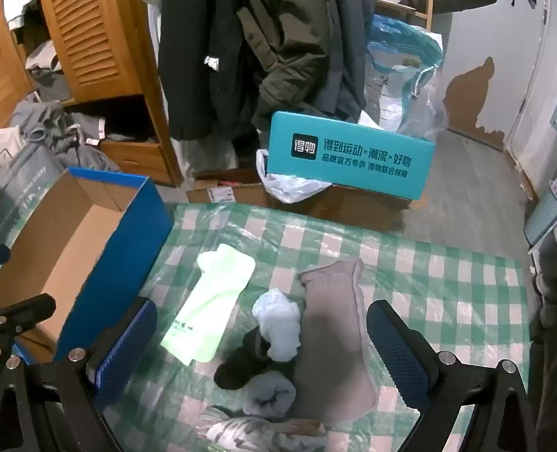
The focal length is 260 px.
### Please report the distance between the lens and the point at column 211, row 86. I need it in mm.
about 529 mm

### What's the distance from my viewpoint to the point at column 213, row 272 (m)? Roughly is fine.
about 0.33 m

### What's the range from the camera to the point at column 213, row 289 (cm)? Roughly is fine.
about 32 cm

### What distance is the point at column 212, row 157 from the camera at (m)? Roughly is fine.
about 0.83 m

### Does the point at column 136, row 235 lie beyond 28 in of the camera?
nope

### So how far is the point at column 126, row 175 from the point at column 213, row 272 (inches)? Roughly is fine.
about 7 in

